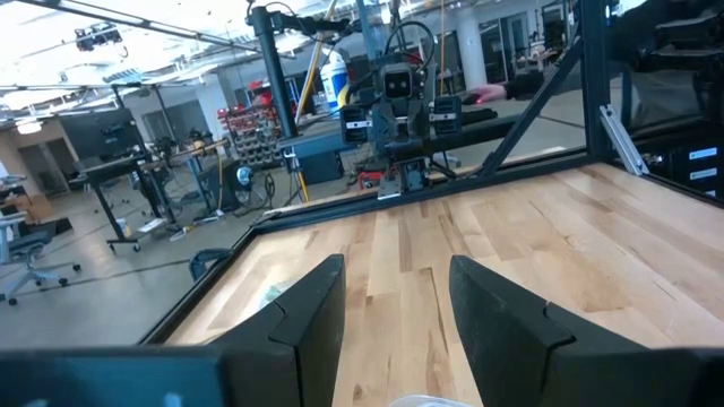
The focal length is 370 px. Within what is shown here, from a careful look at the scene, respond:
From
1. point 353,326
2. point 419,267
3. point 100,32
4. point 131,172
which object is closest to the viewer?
point 353,326

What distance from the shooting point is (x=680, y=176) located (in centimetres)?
68.4

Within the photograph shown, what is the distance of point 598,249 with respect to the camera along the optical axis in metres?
0.357

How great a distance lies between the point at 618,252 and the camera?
344 mm

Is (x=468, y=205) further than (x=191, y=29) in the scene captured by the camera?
No

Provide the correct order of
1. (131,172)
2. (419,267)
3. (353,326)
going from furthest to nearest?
(131,172) → (419,267) → (353,326)

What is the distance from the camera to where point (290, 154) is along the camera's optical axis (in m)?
1.006

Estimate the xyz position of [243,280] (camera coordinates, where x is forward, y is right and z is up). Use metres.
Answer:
(0.498, -0.165, -0.100)

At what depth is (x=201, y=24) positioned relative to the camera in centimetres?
367.1

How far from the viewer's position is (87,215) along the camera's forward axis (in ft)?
12.681

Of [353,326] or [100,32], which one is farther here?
[100,32]

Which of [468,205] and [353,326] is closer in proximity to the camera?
[353,326]

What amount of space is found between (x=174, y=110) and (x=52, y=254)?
1894 millimetres

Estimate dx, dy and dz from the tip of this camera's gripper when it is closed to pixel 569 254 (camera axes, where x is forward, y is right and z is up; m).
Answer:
(0.248, 0.191, -0.028)

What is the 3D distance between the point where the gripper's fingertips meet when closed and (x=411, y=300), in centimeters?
26.0

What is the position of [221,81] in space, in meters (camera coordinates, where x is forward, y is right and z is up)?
(3.972, -1.571, 1.366)

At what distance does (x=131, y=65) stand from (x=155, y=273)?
8.017ft

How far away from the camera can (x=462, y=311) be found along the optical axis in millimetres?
94

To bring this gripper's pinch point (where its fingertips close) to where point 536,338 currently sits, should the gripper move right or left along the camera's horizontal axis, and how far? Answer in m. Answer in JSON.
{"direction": "right", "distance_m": 0.019}

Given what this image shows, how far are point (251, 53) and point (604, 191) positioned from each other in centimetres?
412.6

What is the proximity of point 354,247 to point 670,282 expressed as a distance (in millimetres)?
323

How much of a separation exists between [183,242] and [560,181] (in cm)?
311.1

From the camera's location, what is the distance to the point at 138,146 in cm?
333.9

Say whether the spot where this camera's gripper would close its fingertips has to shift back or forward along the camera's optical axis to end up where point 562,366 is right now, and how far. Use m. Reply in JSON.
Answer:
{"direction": "back", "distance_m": 0.055}

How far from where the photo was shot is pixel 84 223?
380.5 centimetres

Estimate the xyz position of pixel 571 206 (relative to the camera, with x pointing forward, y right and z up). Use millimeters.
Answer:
(443, 251, 1)

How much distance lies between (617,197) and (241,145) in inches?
136.03
